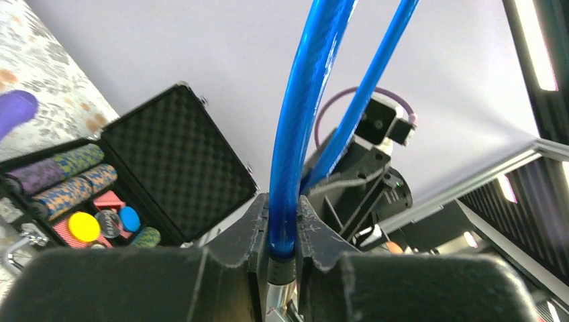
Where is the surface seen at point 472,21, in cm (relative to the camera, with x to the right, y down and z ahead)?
(45.8, -34.9, 69.9)

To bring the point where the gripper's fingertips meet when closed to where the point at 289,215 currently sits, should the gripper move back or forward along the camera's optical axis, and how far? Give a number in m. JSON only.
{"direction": "back", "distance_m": 0.031}

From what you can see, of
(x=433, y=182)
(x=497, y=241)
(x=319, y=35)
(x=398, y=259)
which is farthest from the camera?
(x=497, y=241)

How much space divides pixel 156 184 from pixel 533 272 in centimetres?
491.3

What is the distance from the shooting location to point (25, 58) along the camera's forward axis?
0.559 metres

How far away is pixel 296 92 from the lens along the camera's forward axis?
0.100 m

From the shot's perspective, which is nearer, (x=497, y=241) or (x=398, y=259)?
(x=398, y=259)

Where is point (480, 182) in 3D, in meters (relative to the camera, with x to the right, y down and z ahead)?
(0.576, 0.053, 0.845)

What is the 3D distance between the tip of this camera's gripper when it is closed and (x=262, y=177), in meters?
0.695

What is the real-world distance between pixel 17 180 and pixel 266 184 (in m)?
0.560

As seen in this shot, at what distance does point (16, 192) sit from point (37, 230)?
0.055m

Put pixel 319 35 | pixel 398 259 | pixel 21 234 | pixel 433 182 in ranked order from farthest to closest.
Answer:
pixel 433 182, pixel 21 234, pixel 319 35, pixel 398 259

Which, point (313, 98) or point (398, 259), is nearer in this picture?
point (398, 259)

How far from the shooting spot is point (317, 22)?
0.296 feet

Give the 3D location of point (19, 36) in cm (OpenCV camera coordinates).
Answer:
(-53.3, -25.6, 57.4)

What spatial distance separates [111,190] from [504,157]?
3.322 feet

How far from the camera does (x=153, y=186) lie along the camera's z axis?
24.08 inches

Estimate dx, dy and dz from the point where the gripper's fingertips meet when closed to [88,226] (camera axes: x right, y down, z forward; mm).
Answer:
(-311, 80, 303)

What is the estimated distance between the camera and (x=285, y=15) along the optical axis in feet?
2.276

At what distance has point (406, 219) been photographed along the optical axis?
0.874 meters

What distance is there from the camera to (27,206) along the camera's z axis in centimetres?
37.3

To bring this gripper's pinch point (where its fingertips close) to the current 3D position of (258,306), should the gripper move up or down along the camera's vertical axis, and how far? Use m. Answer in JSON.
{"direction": "down", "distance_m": 0.022}

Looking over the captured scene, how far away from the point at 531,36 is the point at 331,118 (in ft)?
8.374

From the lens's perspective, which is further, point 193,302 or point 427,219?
point 427,219

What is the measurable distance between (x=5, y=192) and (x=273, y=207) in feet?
1.404

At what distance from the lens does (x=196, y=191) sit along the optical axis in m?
0.644

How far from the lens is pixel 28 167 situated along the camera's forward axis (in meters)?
0.400
